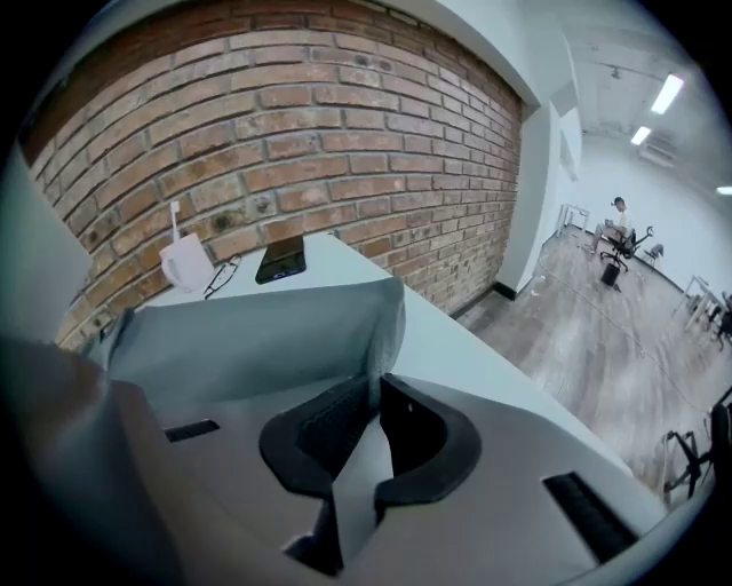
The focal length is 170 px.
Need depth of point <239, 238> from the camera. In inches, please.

12.4 inches

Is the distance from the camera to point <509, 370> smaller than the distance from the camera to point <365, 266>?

yes

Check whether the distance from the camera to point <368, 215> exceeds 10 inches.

yes

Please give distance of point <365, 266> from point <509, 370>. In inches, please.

8.0 inches

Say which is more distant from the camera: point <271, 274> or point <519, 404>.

point <271, 274>

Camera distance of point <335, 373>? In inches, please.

4.8 inches

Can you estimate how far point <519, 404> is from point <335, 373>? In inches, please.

5.3 inches

